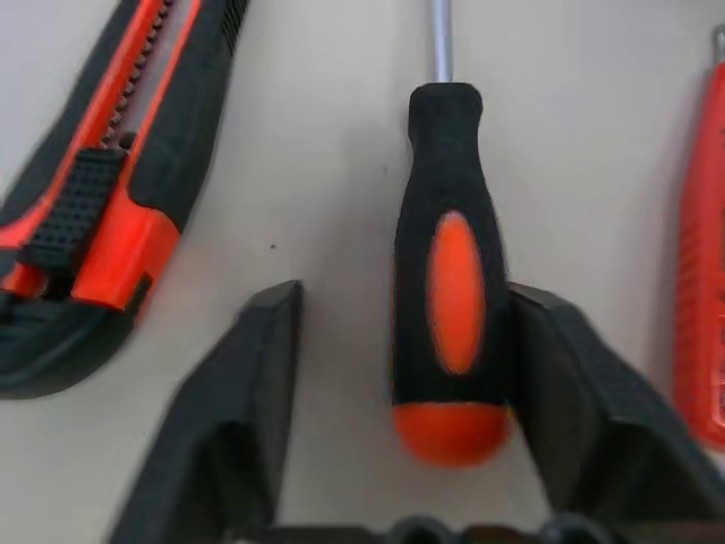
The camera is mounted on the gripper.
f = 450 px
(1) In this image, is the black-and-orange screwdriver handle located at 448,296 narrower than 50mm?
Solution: Yes
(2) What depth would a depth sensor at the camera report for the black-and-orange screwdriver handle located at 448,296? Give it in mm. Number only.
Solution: 84
